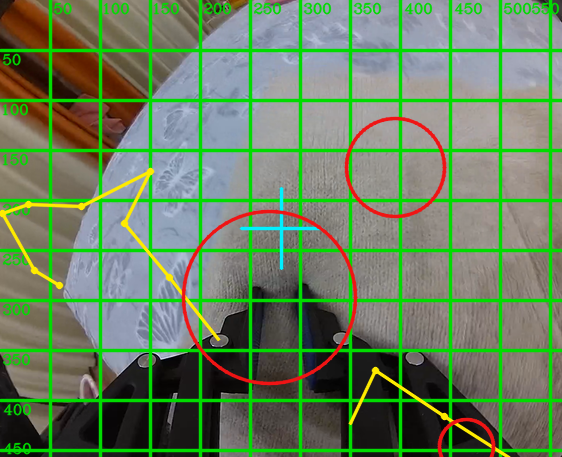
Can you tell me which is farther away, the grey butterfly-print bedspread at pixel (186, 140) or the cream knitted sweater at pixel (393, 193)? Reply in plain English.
Between the grey butterfly-print bedspread at pixel (186, 140) and the cream knitted sweater at pixel (393, 193), the greater distance from the camera belongs to the grey butterfly-print bedspread.
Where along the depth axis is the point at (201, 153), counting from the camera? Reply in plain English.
The point at (201, 153) has a depth from the camera of 27.9 cm.
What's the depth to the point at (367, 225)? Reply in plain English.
The depth of the point at (367, 225) is 15.4 cm.
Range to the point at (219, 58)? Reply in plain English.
In this image, the depth of the point at (219, 58) is roughly 45.3 cm.
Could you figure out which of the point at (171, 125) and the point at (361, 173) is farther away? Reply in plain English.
Of the point at (171, 125) and the point at (361, 173), the camera is farther from the point at (171, 125).
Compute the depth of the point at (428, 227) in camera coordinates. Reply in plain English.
Along the camera's viewing axis, the point at (428, 227) is 13.8 cm out.
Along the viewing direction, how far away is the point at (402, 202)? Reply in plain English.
The camera depth at the point at (402, 202) is 15.3 cm.
